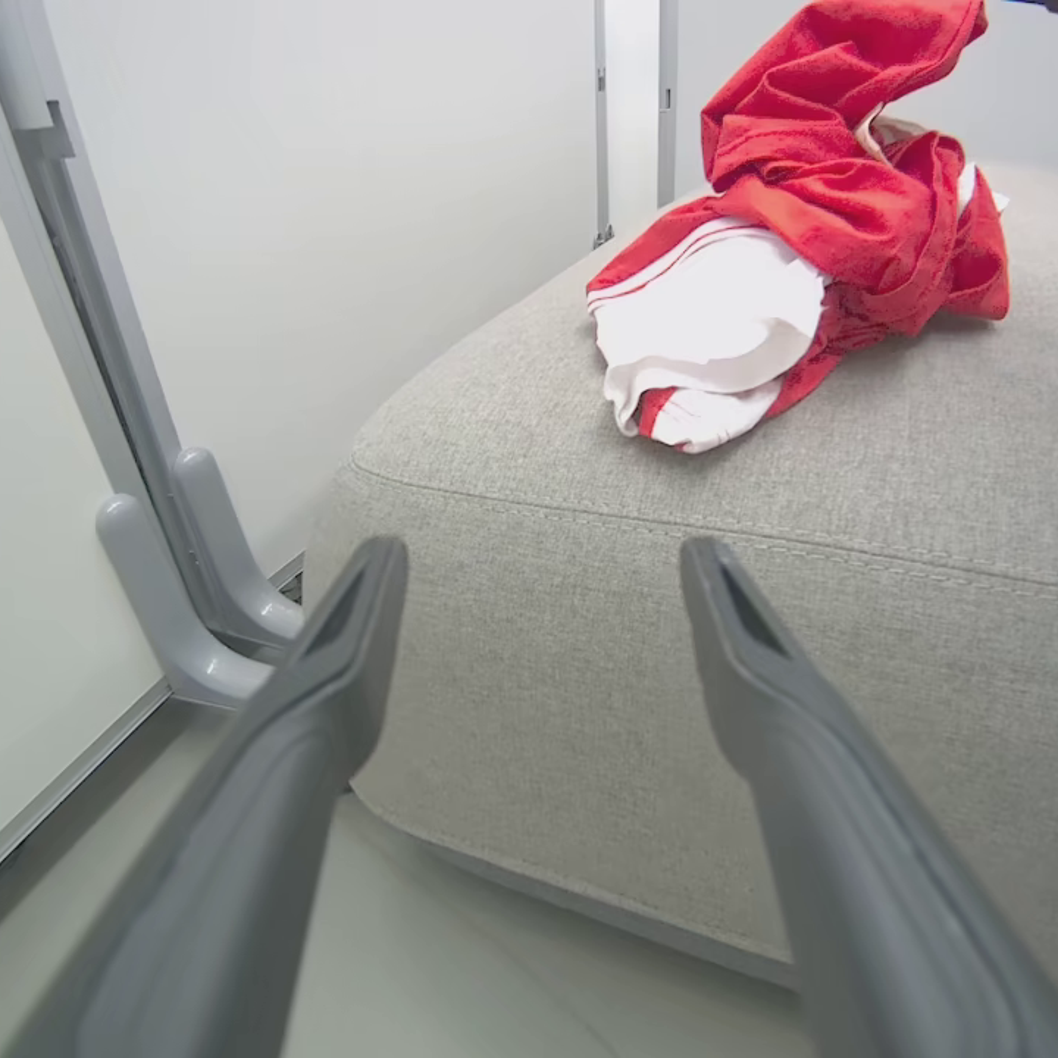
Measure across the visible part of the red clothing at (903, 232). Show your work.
Physical span ~ 17.8 cm
Endpoints: (714, 96), (1007, 306)
Span in pixels = sqrt((1007 - 714)**2 + (306 - 96)**2) = 360 px
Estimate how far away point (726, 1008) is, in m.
0.428
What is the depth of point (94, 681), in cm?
53.1
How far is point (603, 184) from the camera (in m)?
1.474
